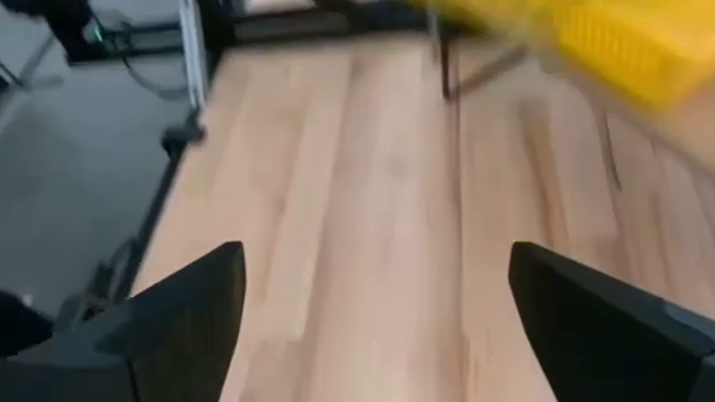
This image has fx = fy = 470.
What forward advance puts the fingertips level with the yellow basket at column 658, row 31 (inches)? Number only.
7

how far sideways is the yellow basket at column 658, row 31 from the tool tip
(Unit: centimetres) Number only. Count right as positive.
17

